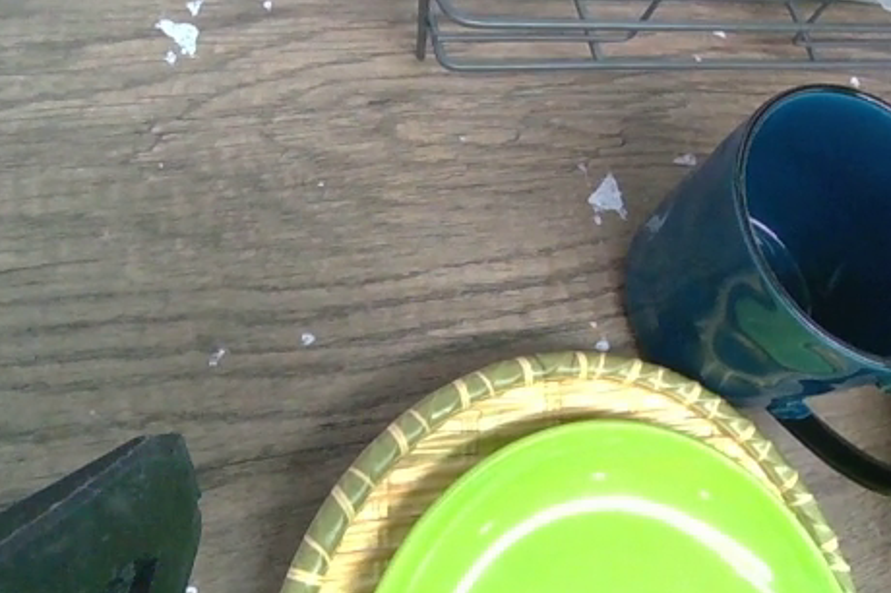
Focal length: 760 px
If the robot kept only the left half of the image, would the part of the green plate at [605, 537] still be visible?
No.
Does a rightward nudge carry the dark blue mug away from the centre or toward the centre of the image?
Away from the centre.
